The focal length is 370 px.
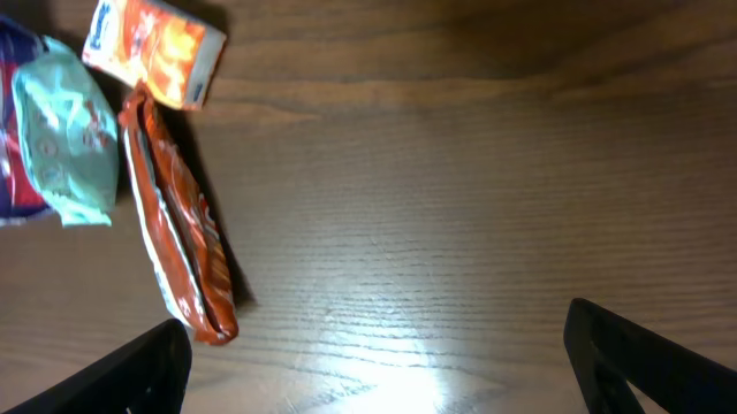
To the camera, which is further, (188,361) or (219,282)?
(219,282)

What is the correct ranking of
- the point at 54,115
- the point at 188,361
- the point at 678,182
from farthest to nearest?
the point at 54,115, the point at 678,182, the point at 188,361

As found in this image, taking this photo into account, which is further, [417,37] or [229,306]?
[229,306]

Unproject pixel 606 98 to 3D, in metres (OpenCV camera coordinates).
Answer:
(0.135, -0.060, 0.208)

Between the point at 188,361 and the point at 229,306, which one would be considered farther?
the point at 229,306

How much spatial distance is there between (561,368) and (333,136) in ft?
0.668

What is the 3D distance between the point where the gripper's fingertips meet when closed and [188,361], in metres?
0.046

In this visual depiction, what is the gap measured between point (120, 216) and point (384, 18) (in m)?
0.231

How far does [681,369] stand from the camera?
0.060 meters

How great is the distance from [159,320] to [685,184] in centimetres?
35.3

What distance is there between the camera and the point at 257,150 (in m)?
0.247

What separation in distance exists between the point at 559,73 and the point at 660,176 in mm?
81

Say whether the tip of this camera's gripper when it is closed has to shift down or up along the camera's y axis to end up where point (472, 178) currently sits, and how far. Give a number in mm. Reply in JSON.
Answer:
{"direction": "up", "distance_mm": 51}

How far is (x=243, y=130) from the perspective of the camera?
247mm

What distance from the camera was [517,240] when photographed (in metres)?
0.225

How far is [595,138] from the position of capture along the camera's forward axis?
0.211 metres

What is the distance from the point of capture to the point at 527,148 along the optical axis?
218mm

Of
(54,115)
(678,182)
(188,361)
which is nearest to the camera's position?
(188,361)

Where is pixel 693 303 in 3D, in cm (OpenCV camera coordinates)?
(18.9, 5.6, 21.3)

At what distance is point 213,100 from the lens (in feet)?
0.813

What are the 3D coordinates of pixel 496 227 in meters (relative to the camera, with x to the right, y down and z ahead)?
(0.080, 0.013, 0.226)

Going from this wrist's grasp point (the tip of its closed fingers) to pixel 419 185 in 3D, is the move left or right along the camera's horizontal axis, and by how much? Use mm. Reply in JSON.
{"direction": "right", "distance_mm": 34}

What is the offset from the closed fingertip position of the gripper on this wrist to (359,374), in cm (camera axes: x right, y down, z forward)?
(-0.3, 8.1, 15.9)

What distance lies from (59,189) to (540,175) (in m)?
0.288

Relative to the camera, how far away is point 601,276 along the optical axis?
22.0 centimetres

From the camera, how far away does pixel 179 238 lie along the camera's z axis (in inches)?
9.10

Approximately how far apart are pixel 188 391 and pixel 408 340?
174 millimetres
